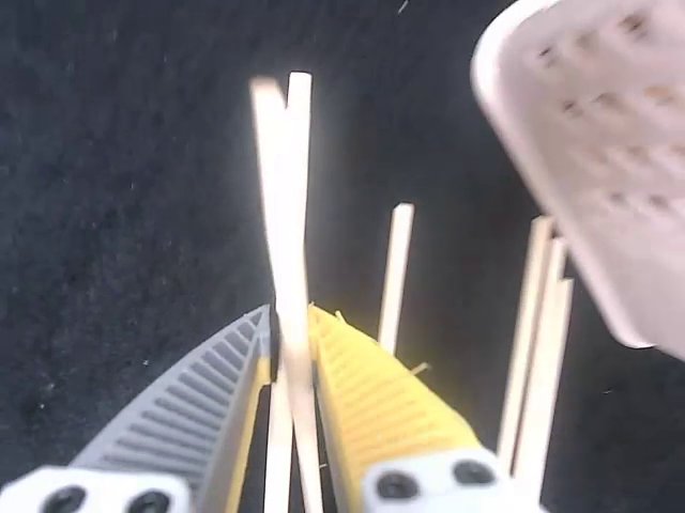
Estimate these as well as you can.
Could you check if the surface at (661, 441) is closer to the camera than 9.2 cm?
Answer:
No.
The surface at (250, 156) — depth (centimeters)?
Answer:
It's 15.4 cm away.
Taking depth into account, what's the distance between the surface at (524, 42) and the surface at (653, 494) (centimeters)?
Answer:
Best guess: 20.7 cm.
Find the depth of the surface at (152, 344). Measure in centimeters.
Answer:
That's 16.0 cm.
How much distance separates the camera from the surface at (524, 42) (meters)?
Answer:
0.145 m.
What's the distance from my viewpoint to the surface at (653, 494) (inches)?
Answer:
The depth is 8.6 in.
